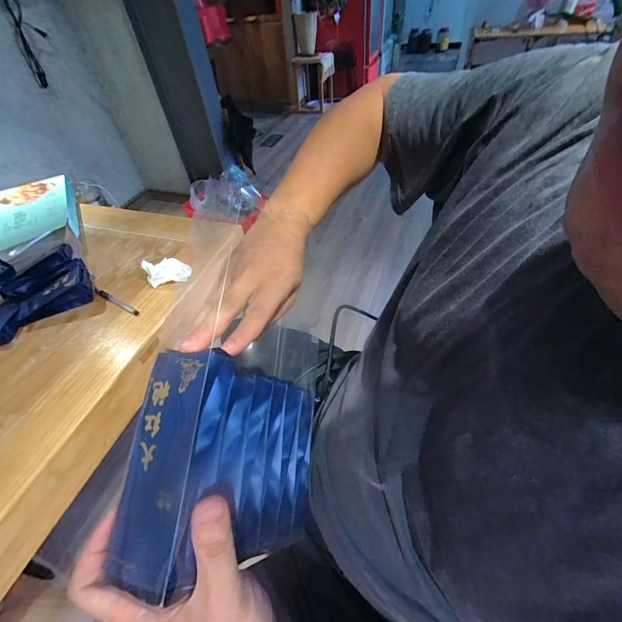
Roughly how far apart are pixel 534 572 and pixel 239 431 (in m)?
0.184

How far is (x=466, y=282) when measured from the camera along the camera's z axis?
0.762 ft

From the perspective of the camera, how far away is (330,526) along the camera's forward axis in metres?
0.342

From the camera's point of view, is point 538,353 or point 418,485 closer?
point 538,353

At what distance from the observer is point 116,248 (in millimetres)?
755

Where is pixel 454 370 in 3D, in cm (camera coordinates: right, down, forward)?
(10.2, 4.2, 22.6)

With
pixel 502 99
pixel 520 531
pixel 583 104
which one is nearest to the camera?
pixel 520 531

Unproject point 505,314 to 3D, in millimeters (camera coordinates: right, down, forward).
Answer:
(117, 2, 191)

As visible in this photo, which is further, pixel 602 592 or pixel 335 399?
pixel 335 399

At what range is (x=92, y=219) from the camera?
2.842 feet

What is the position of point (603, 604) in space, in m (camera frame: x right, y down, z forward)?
(0.121, 0.122, 0.132)

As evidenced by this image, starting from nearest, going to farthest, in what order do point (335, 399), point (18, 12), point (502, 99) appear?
point (502, 99)
point (335, 399)
point (18, 12)

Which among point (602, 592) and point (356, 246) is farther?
point (356, 246)

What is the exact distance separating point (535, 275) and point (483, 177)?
11.4cm

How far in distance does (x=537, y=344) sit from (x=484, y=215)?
0.382 ft

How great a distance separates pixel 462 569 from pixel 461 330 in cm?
14.6

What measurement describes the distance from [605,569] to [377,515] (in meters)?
0.179

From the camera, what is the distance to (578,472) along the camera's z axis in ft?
0.476

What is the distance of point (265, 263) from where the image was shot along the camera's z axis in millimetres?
291

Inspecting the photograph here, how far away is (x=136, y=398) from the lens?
1.823 feet

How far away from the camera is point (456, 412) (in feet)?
0.707

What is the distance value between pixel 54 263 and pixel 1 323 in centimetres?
14.5

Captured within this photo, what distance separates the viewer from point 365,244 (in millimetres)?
1989
